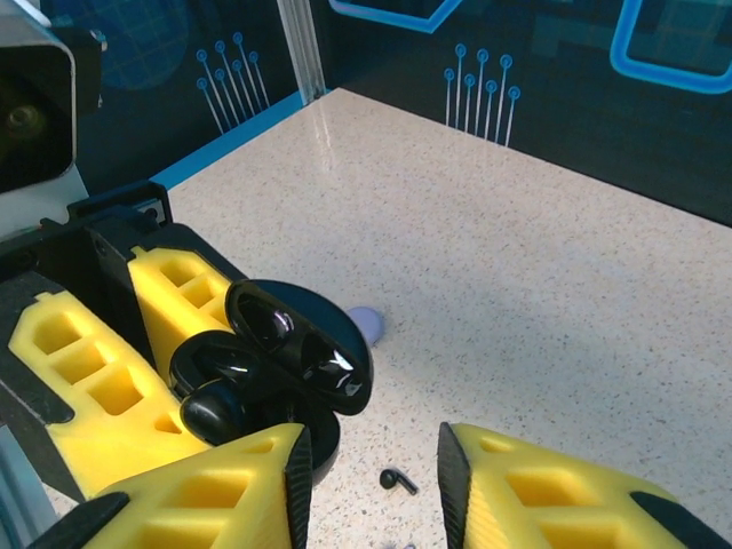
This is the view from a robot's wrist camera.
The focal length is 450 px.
ok so the black earbud seen at (x=390, y=477) and the lid seen at (x=301, y=328), which one is further away from the camera in this shot
Use a full sentence. -> For the black earbud seen at (x=390, y=477) versus the lid seen at (x=301, y=328), the deeper object is the black earbud.
Give me the width of the lid seen at (x=301, y=328), please. Use a full sentence. -> The true width of the lid seen at (x=301, y=328) is 2 cm.
If you measured the lid seen at (x=301, y=328) with a tape, what would you get along its longest side? Use a full sentence. -> The span of the lid seen at (x=301, y=328) along its longest direction is 4 cm.
